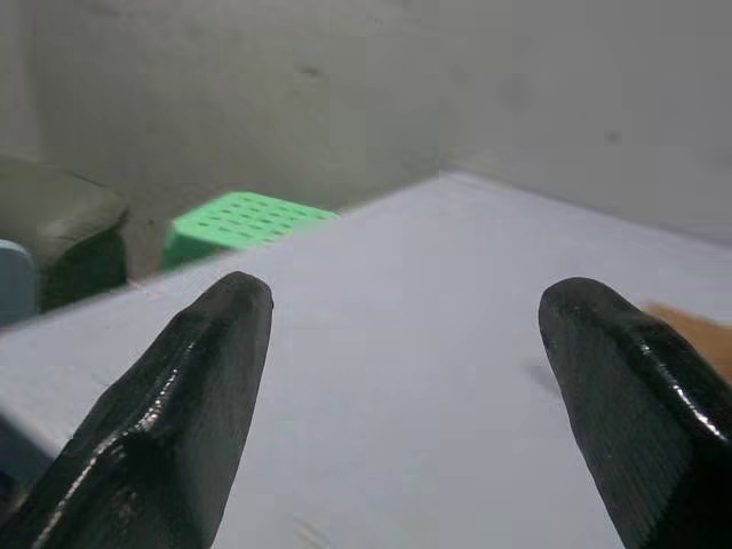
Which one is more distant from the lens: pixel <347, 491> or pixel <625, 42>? Pixel <625, 42>
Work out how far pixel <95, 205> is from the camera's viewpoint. 87.2 cm
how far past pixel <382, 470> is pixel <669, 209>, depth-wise 63.4 cm
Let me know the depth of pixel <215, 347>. 7.0 cm
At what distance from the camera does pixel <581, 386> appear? 8.5 cm
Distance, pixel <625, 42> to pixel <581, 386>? 94.5 cm
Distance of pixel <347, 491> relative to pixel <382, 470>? 2.2 cm
